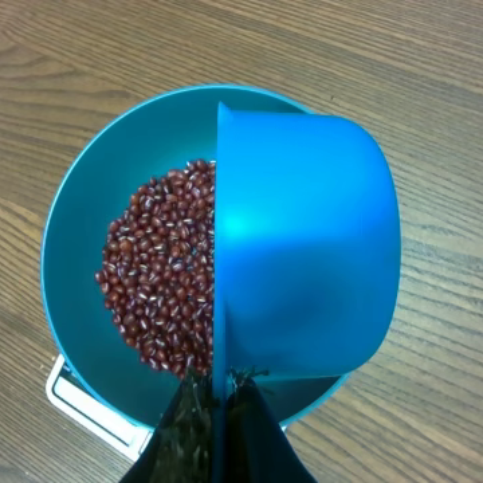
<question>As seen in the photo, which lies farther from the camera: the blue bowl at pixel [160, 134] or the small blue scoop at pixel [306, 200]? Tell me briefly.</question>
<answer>The blue bowl, I'd say.</answer>
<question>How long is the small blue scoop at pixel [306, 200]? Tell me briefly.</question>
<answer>Best guess, 7.1 cm.</answer>
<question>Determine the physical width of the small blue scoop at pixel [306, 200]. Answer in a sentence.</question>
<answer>My estimate is 4.5 cm.</answer>
